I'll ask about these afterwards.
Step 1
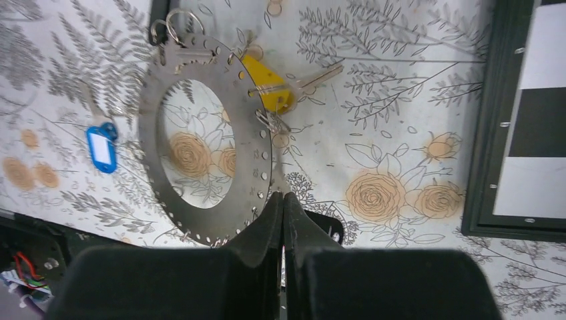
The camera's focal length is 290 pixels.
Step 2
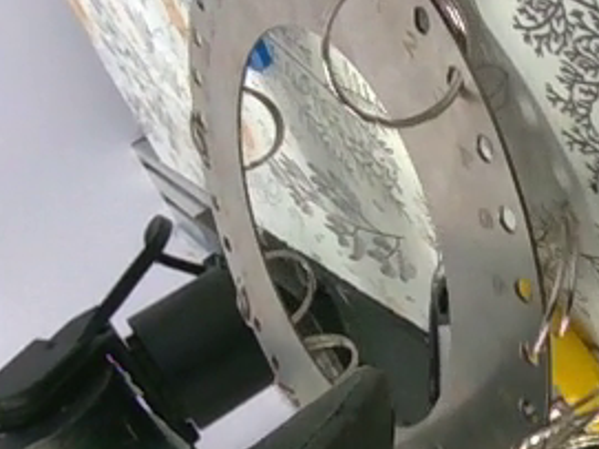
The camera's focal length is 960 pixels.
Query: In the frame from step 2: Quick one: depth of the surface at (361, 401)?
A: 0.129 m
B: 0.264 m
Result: A
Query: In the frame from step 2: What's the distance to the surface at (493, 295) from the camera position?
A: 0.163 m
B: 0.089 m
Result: A
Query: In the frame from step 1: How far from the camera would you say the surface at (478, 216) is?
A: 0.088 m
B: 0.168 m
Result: B
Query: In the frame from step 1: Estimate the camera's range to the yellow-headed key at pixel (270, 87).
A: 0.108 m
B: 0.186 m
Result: B
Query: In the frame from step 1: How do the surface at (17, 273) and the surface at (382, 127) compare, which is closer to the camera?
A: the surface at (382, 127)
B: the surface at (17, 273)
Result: A
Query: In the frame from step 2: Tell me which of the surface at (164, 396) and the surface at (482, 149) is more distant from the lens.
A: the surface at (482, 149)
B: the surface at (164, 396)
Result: B
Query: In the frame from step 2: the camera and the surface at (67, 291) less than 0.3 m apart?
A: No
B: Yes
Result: A
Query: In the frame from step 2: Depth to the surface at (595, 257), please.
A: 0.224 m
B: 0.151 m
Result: B
